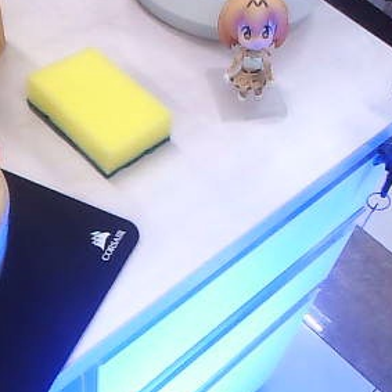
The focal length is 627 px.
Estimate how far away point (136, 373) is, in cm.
53.4
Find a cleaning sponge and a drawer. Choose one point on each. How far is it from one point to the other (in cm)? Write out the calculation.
Cleaning sponge: at (98, 108), depth ≈ 48.5 cm
Drawer: at (225, 293), depth ≈ 55.4 cm
Offset in the image plane ≈ 17.6 cm
Depth offset = 55.4 - 48.5 = 6.9 cm
Straight-line distance = √(offset in the image plane² + depth offset²) = √(17.6² + 6.9²) = 18.9 cm
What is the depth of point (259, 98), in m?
0.57
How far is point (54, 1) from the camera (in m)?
0.59
